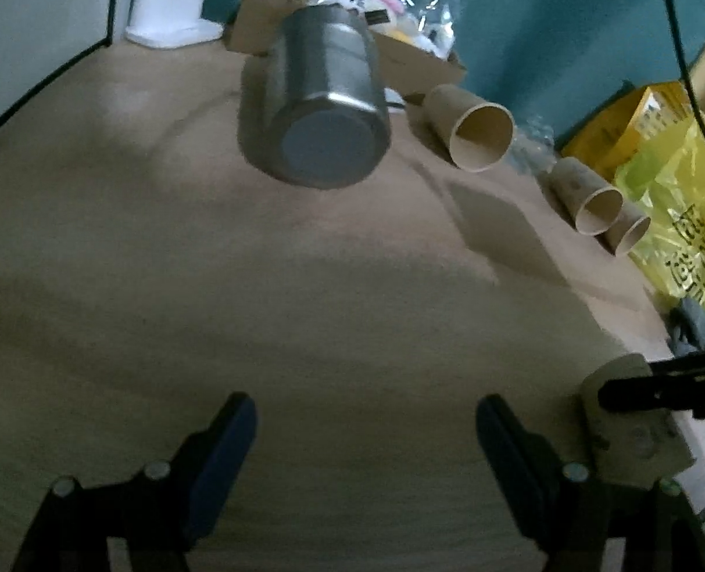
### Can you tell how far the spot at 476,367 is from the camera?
17.8 centimeters

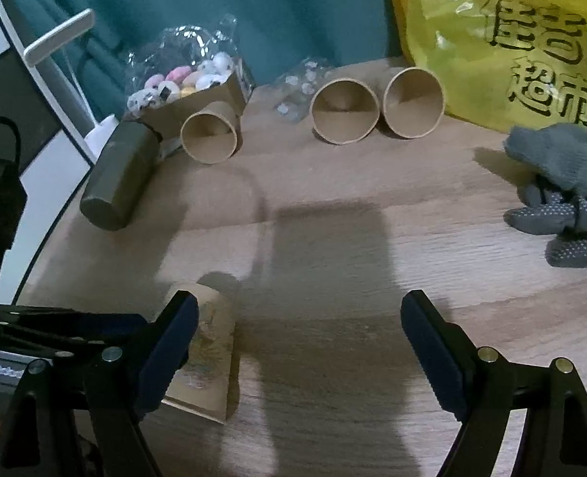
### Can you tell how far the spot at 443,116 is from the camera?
27.9 centimeters

